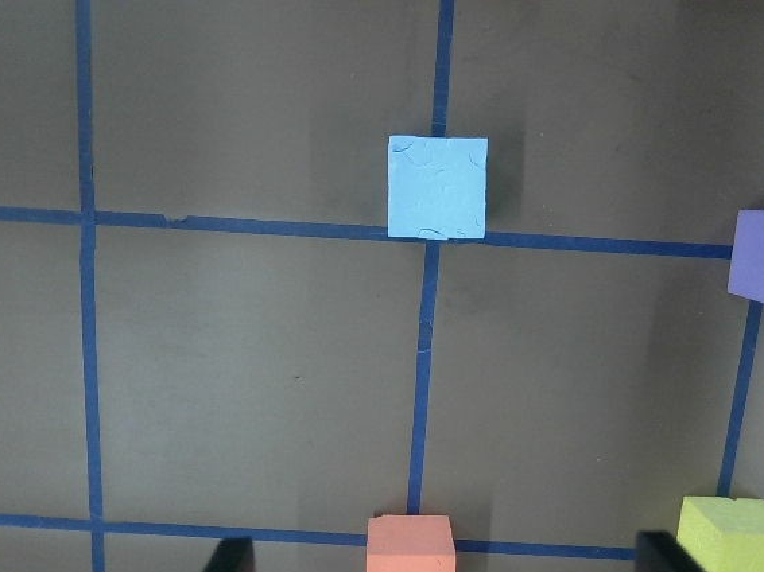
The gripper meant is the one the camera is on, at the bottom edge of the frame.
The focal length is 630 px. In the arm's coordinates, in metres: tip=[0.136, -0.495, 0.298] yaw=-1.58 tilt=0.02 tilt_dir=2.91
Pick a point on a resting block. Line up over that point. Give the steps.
Resting block: at (411, 548)
Where the gripper would land: (413, 349)
Gap right in the picture ≈ -0.005 m
Gap up in the picture ≈ -0.132 m
Picture right, in the arm's axes = (cos(yaw), sin(yaw)) = (cos(-1.58), sin(-1.58)) = (-0.009, -1.000)
Picture up, in the arm's axes = (-sin(yaw), cos(yaw)) = (1.000, -0.009)
Move = gap right · picture right + gap up · picture up = -0.005 · (-0.009, -1.000) + (-0.132) · (1.000, -0.009) = (-0.132, 0.006) m
Goal = tip + move = (0.136, -0.495) + (-0.132, 0.006) = (0.004, -0.489) m
Distance to move = √((-0.132)² + 0.006²) = 0.132 m
Lined up already (within 0.02 m)? 0.132 ≥ 0.02, so no
